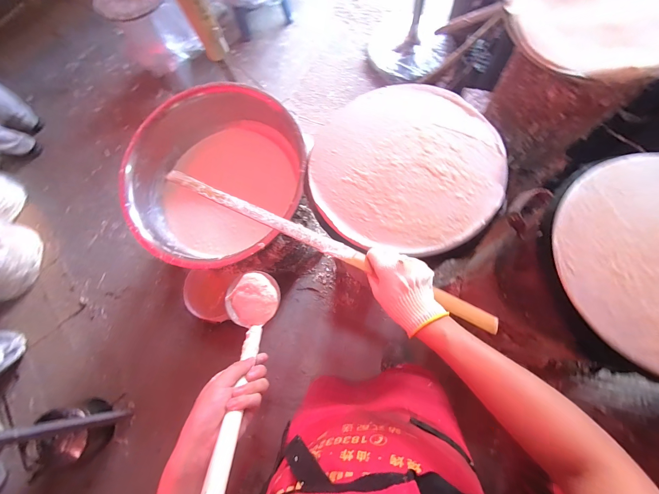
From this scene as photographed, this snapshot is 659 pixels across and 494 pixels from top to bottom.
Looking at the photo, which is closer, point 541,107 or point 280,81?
point 541,107

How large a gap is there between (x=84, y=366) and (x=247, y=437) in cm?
82.3

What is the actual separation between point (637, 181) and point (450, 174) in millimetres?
311

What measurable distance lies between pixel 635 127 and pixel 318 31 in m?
1.70

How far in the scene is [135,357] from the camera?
1.31 m

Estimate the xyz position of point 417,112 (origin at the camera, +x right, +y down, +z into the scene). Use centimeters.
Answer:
(18.4, -27.9, 59.3)

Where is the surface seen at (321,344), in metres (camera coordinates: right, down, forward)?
(-0.037, 0.436, 1.274)

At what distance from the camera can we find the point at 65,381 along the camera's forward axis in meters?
1.29

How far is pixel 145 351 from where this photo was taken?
131.0cm

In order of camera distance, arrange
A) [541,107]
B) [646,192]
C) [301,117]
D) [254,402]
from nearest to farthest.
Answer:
[254,402]
[646,192]
[541,107]
[301,117]

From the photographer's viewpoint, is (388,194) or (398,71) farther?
(398,71)

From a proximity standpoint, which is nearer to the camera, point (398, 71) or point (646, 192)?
point (646, 192)

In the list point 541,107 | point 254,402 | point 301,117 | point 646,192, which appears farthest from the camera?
point 301,117

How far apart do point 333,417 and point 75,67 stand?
2608 mm

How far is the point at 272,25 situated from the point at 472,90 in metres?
1.47

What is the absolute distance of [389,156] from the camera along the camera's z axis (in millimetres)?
561

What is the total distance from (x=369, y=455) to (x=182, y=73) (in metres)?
2.00

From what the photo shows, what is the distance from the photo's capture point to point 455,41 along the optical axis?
1.57m

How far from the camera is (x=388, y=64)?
1.58m

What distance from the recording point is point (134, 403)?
125.8 centimetres

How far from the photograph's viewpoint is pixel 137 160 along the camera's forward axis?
81.4 centimetres

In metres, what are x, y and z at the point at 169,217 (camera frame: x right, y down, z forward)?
(-0.485, -0.089, 0.861)

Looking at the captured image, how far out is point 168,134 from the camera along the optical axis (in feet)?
2.75
